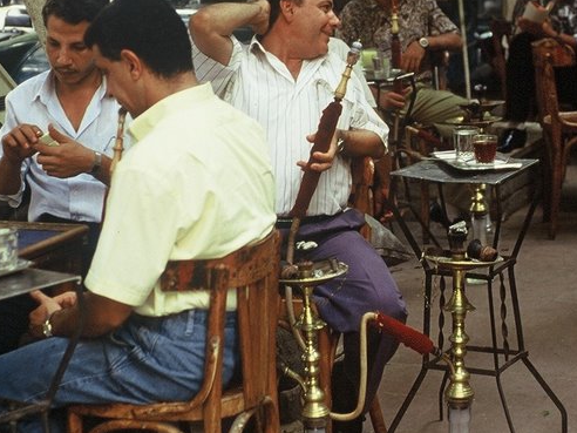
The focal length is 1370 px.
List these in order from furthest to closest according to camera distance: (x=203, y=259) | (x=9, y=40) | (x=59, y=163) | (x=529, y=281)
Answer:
1. (x=9, y=40)
2. (x=529, y=281)
3. (x=59, y=163)
4. (x=203, y=259)

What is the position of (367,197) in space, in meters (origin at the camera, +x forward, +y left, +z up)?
(5.14, -0.30, 0.07)

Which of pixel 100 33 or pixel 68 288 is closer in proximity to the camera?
pixel 100 33

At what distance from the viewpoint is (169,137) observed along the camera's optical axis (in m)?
3.41

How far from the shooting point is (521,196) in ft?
28.1

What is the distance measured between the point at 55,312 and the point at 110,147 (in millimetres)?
1223

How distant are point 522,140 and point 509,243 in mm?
1402

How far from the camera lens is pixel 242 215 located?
3.52 m

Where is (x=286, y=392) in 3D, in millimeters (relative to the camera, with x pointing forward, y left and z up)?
(4845, 7, -617)

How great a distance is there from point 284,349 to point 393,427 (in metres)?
0.44

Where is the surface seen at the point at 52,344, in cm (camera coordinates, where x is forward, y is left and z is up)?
(366, 63, -34)

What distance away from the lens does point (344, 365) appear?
14.9 feet

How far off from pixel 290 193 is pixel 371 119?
447 mm

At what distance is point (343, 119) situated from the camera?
4750mm

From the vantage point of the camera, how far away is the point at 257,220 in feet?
11.7

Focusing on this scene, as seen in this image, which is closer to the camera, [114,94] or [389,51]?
[114,94]

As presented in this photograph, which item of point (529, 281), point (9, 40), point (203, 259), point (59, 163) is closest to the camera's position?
point (203, 259)

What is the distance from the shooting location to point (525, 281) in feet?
22.2

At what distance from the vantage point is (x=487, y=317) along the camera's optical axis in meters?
6.16

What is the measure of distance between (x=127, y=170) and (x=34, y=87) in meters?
1.49

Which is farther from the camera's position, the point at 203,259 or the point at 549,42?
the point at 549,42

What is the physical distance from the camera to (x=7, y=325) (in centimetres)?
443

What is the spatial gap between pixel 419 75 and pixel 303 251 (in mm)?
3337
